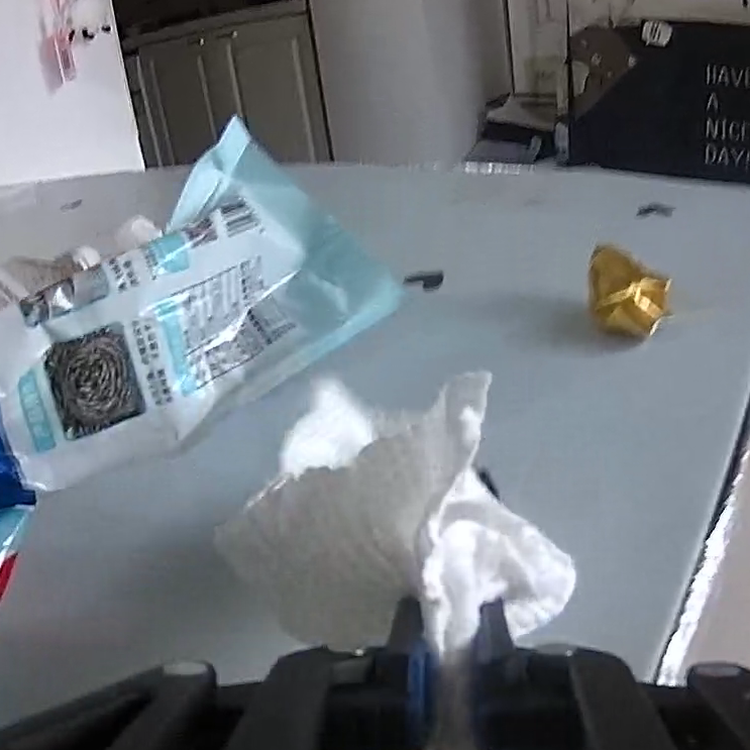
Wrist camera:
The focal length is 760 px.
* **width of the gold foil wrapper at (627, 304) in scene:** 43 mm
